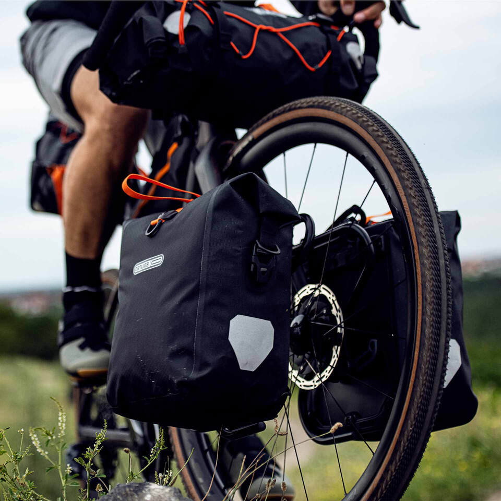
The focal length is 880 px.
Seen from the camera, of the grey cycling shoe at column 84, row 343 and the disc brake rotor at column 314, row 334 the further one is the grey cycling shoe.
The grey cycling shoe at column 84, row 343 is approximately 0.1 meters in width.
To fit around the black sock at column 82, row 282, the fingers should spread 0.1 meters.
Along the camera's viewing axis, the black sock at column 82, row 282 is 1.8 meters out.
